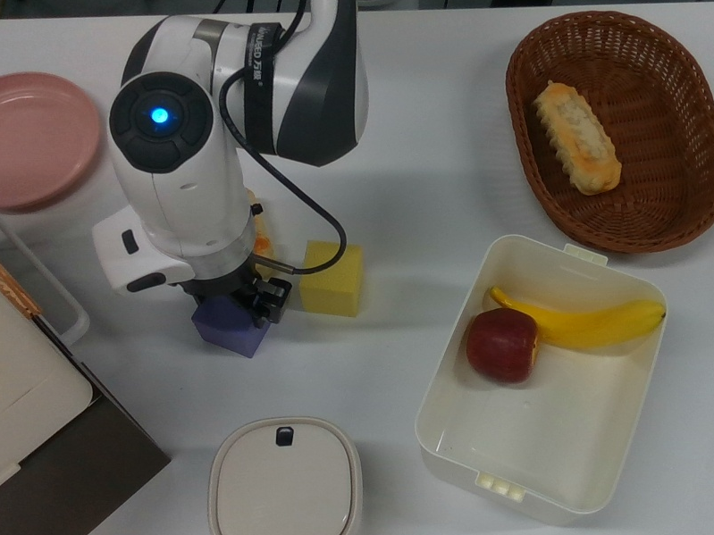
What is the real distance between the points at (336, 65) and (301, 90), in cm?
3.2
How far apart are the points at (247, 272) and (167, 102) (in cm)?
22.3
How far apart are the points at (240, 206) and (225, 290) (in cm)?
11.6
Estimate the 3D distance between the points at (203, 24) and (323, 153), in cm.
13.0
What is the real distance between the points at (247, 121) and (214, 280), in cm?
15.9
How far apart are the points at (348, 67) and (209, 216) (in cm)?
15.3
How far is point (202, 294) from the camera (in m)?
0.73
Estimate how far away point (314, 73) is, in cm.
59.2
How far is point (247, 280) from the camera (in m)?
0.74
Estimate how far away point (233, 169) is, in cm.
57.7
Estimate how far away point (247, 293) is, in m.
0.76
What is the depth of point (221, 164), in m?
0.56
